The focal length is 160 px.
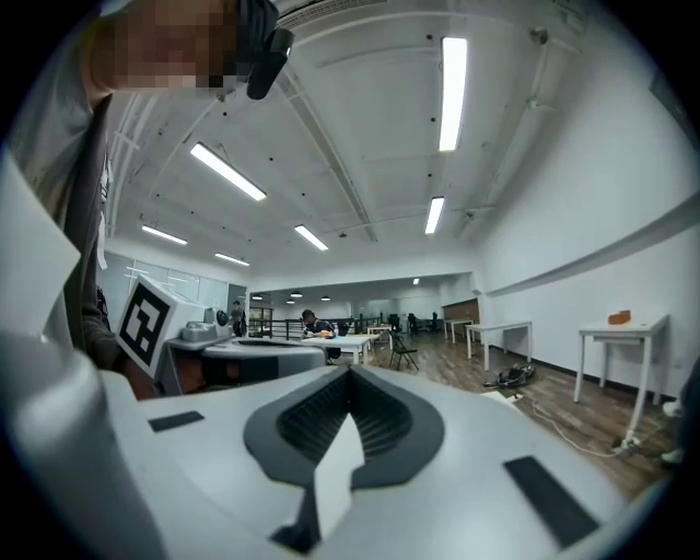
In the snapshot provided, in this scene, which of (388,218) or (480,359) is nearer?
(480,359)

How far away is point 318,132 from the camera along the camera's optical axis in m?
1.712

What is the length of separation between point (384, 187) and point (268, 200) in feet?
8.093

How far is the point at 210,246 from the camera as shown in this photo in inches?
170.73

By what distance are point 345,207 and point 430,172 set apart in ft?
6.334

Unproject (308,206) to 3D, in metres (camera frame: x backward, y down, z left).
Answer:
(-3.499, -1.767, 0.955)

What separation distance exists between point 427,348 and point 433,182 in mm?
4228

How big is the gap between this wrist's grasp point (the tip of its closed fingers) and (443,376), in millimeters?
2999

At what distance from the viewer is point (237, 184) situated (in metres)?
1.749

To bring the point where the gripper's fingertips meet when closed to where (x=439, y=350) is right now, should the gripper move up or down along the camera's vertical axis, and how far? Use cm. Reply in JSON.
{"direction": "down", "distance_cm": 174.2}

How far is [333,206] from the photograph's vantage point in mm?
3530

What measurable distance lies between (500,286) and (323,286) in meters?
4.676

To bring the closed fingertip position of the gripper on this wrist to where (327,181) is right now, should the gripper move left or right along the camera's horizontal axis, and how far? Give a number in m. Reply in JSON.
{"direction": "left", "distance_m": 0.434}

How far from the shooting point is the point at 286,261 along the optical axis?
5587 mm

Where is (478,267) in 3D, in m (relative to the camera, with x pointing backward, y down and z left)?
(-3.759, -0.437, -3.393)

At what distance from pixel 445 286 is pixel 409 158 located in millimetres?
4699

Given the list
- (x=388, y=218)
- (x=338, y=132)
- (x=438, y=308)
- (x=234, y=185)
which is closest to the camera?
(x=338, y=132)

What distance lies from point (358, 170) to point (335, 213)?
143.2 cm

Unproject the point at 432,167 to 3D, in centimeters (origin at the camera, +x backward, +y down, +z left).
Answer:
(-231.3, -197.9, -139.0)

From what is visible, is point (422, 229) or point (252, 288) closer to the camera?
point (422, 229)

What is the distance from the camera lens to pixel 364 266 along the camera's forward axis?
15.868ft

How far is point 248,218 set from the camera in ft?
12.034

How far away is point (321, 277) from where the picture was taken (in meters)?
5.154

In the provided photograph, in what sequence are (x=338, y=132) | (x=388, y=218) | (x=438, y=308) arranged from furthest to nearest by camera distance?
(x=438, y=308) → (x=388, y=218) → (x=338, y=132)

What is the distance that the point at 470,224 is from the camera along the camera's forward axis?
3399 mm

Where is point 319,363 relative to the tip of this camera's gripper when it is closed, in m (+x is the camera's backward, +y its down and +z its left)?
(-0.035, 0.020, 0.021)

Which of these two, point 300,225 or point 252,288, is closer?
point 300,225
